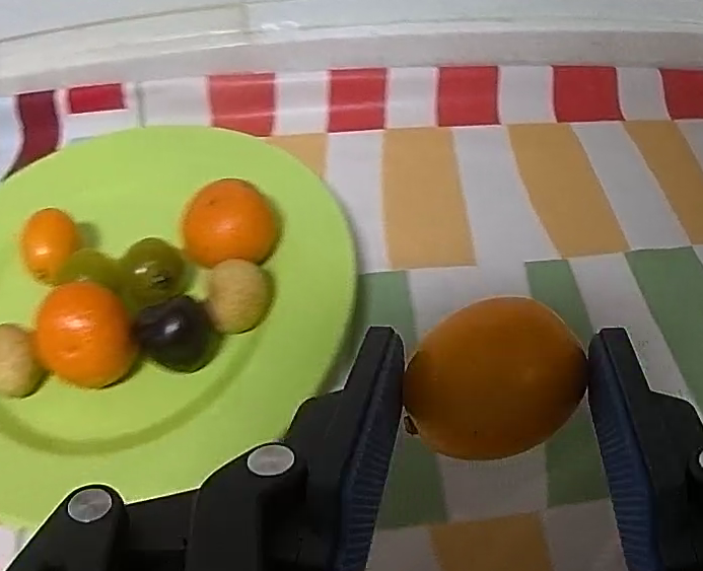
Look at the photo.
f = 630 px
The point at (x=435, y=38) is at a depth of 33.8cm.
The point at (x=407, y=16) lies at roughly 34.0cm from the camera.
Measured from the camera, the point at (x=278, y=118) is 35.1cm away.
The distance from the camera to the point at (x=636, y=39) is 33.3cm.
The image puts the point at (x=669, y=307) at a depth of 24.1cm.
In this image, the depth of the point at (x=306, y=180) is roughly 28.5cm.
